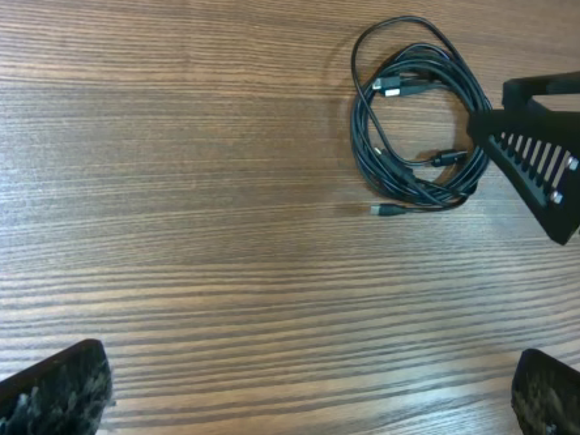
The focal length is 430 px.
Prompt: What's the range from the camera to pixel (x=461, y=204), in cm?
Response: 35.3 cm

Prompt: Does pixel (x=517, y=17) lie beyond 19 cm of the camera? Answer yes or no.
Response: yes

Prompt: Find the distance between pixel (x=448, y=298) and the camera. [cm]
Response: 35.7 cm

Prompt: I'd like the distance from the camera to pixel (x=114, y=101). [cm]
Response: 28.6 cm

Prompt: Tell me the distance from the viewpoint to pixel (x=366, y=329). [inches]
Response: 13.3 in

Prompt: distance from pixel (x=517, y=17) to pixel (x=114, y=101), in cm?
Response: 34.2 cm

